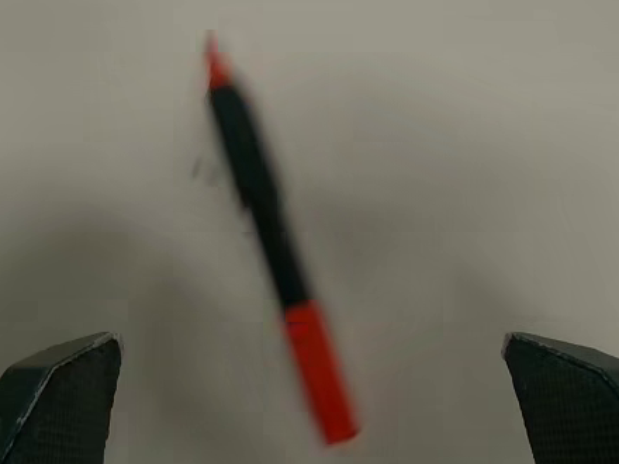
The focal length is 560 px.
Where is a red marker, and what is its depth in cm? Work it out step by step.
Pixel: (252, 173)
Opposite edges: (209, 42), (343, 440)
Apparent size = sqrt((343 - 209)^2 + (440 - 42)^2) = 420 px
True size: about 11.1 cm
Depth = focal length * true size / apparent size = 560 * 11.1 / 420 = 14.8 cm
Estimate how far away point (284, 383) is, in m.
0.140
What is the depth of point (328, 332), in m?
0.141
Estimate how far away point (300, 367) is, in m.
0.136
